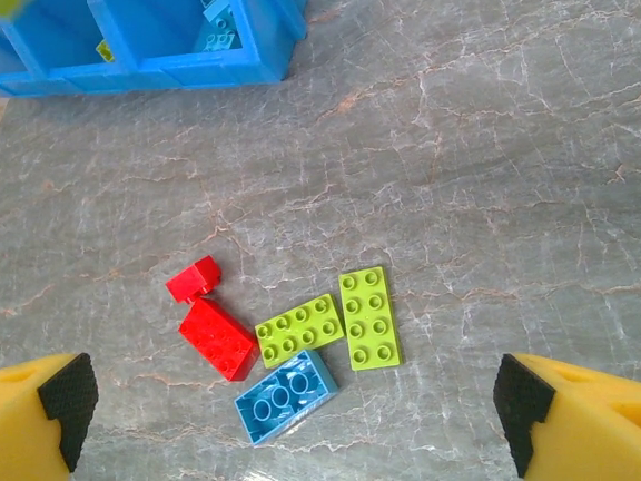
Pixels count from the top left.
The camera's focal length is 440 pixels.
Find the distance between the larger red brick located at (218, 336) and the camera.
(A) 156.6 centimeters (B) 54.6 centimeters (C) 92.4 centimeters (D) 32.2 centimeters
(D)
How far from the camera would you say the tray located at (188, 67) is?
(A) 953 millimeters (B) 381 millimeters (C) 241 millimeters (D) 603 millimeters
(B)
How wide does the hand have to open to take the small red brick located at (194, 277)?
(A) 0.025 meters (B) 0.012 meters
(A)
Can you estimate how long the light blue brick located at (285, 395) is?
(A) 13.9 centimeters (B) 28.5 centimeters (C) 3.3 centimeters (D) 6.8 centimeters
(D)
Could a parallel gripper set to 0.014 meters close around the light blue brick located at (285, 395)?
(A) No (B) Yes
(A)
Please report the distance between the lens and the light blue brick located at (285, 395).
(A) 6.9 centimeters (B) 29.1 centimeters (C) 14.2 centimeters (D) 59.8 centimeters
(B)
